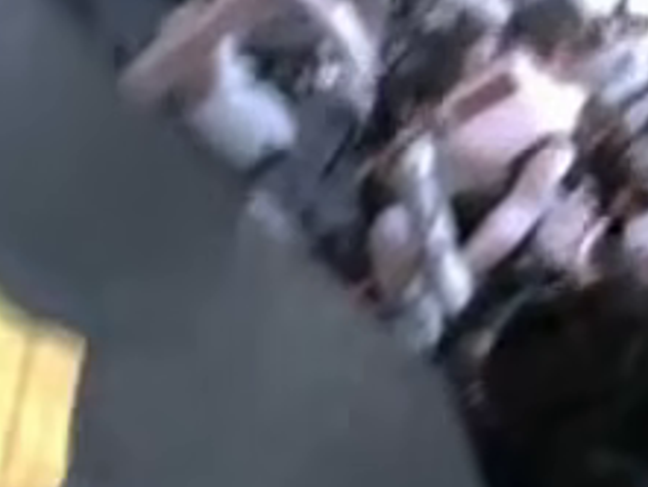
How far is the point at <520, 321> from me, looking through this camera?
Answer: 346.4 centimeters.
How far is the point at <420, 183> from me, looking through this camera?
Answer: 186.1 centimeters.
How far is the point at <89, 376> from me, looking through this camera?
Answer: 42.5 centimeters.
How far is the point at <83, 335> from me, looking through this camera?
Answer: 43.7 centimeters.
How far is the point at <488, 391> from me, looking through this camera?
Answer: 339.4 centimeters.
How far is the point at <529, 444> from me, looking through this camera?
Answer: 322.6 centimeters.
